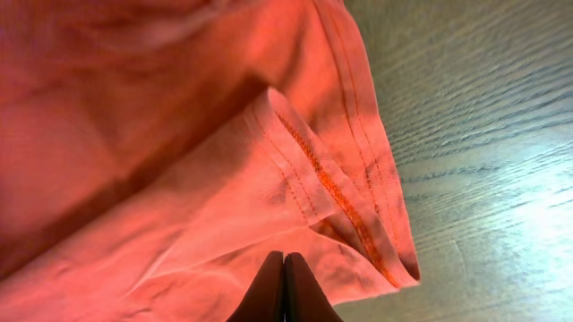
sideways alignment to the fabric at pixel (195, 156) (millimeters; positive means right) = -49
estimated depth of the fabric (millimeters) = 161
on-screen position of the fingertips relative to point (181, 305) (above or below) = above
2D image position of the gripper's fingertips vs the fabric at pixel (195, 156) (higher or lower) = lower
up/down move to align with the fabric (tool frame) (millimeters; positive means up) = +6
